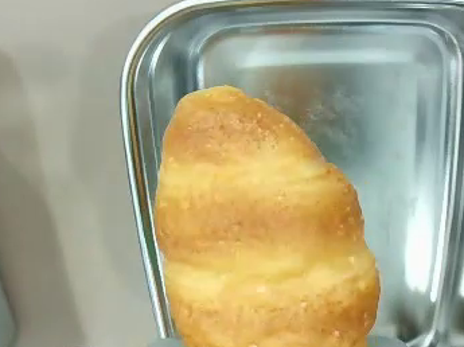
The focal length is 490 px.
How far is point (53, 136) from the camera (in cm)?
20.0
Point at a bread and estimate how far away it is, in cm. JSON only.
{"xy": [273, 284], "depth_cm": 8.8}
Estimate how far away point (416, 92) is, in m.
0.186
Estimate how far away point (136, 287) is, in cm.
22.7
